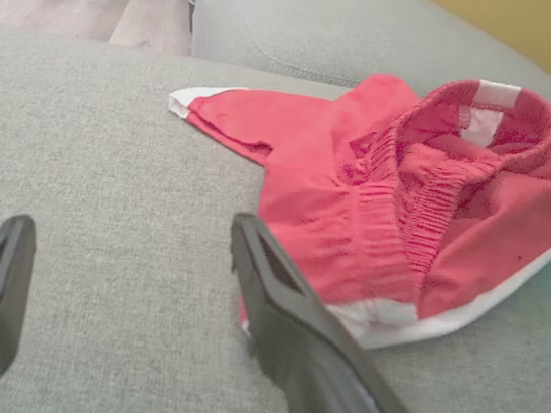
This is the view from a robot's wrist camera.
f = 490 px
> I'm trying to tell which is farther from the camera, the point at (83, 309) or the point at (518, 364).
The point at (518, 364)
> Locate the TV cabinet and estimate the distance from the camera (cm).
This photo doesn't show any TV cabinet.
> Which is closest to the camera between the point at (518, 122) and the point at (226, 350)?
The point at (226, 350)
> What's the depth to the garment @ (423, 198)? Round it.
Approx. 25cm
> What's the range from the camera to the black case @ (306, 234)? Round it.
No black case in view, so I can't say.
